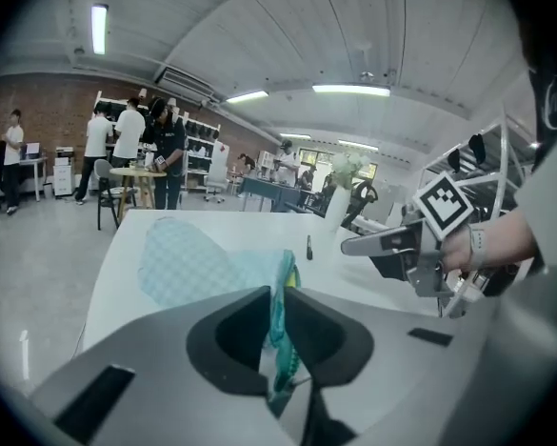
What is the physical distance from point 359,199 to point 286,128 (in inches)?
182.33

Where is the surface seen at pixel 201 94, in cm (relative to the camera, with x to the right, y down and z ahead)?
(-190.6, -317.6, 256.7)

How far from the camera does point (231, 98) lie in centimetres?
259.6

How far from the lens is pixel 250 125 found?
171.01 inches

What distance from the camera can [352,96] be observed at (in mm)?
2101

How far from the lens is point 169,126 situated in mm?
1133

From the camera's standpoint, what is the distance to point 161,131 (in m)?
1.13

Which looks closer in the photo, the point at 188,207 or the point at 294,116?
the point at 188,207

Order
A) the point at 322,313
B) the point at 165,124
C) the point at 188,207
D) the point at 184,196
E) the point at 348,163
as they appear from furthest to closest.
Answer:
the point at 184,196 > the point at 188,207 > the point at 165,124 > the point at 348,163 > the point at 322,313

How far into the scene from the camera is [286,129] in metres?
4.51

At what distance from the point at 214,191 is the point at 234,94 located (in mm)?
2673

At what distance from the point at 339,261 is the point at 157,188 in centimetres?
203.5

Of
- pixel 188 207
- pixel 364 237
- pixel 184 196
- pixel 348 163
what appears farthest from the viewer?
pixel 184 196

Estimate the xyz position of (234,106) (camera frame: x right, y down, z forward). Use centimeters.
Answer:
(-135.5, -363.7, 362.0)

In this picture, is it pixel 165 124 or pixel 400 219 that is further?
pixel 400 219

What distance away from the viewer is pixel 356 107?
7.899 feet

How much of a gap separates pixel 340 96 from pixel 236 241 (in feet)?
11.58

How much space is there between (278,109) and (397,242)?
15.380ft

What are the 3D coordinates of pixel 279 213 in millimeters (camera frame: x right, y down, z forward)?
(4, -39, 614)

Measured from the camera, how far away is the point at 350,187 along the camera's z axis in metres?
0.51

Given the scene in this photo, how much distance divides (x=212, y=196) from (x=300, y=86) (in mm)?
3125

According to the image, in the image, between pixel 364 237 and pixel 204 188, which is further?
pixel 204 188

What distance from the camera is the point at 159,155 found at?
1.28m
